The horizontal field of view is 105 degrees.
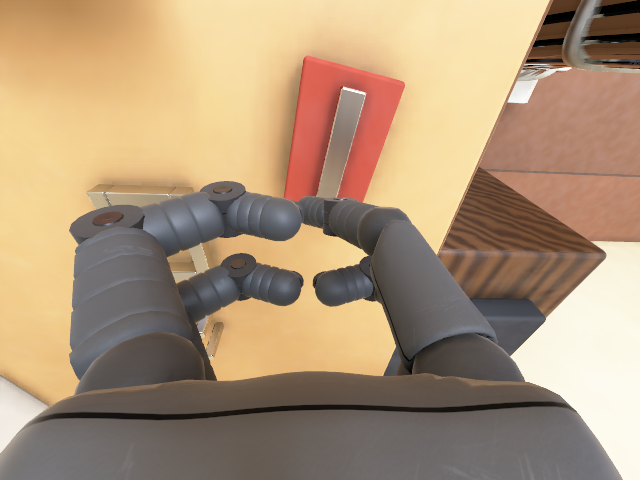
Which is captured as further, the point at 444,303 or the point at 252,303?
the point at 252,303

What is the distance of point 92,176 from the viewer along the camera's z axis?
26.0 cm

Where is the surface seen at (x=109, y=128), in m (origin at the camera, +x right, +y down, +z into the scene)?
(-0.199, -0.105, 0.233)

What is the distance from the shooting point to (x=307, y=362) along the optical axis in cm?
51.3

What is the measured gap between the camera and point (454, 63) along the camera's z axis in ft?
0.690

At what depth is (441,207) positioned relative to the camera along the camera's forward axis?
296 millimetres

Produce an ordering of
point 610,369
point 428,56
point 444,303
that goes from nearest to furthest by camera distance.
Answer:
point 444,303
point 428,56
point 610,369

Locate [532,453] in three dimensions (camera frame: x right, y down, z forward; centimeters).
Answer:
(2.4, 2.4, 2.8)

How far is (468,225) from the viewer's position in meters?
0.550

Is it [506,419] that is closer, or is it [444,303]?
[506,419]

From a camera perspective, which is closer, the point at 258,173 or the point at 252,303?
the point at 258,173

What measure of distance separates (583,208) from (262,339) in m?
1.842

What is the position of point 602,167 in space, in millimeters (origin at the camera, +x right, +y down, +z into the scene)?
(1398, -359, 1219)

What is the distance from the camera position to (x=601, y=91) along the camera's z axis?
1.017m

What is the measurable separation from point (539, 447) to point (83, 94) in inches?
13.17

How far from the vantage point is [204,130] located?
0.236 m

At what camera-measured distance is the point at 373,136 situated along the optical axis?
0.692ft

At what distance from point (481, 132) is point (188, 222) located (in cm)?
28.1

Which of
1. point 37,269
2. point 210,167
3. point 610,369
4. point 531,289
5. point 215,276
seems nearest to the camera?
point 215,276

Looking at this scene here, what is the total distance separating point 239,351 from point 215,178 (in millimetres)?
357

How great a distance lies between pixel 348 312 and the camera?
1.362 ft

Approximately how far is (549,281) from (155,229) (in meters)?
0.720

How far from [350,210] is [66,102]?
289 millimetres
